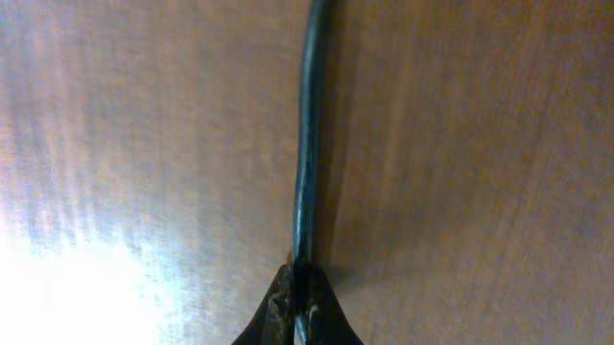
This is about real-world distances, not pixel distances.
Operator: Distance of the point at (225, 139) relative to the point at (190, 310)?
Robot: 5.6 cm
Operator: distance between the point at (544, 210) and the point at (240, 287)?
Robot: 9.5 cm
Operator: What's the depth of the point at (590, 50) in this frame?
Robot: 8.1 cm
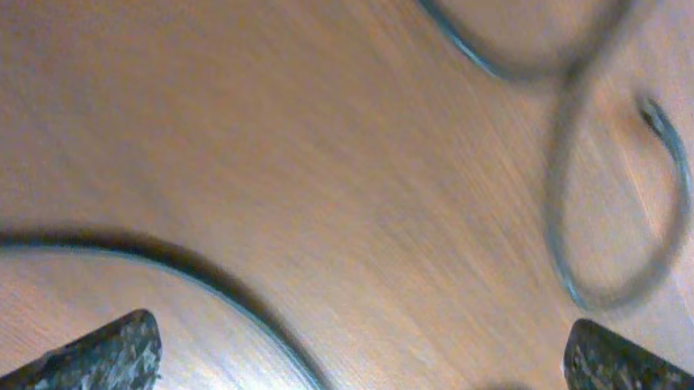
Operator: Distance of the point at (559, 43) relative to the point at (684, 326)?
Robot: 27.0 cm
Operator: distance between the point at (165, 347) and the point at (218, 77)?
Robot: 11.8 cm
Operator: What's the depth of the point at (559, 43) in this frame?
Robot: 24.1 cm
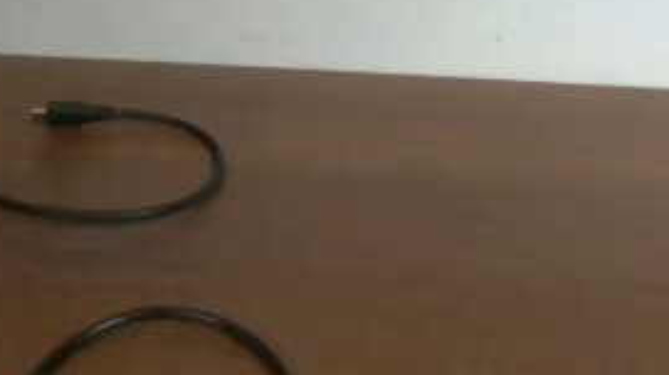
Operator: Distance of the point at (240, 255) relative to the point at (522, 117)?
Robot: 25.2 cm
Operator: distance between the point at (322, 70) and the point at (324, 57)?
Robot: 1.0 cm
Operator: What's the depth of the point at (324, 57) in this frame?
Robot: 62.1 cm
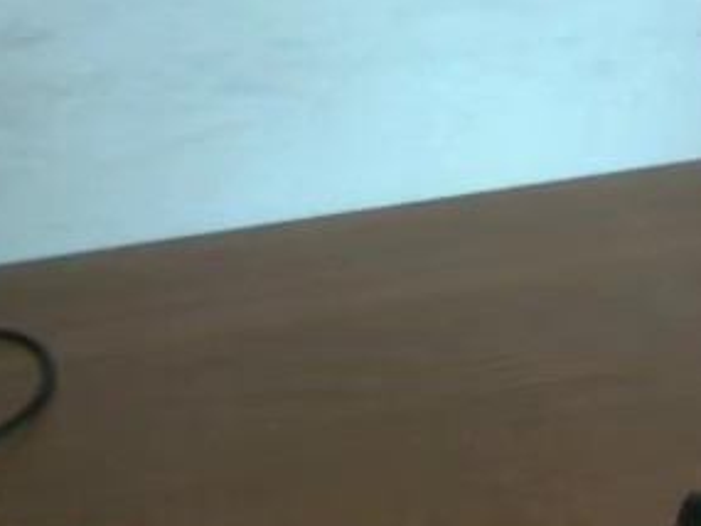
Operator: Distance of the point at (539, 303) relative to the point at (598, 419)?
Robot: 11.4 cm
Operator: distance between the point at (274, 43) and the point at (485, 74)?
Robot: 17.5 cm
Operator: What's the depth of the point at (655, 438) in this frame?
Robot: 41.5 cm
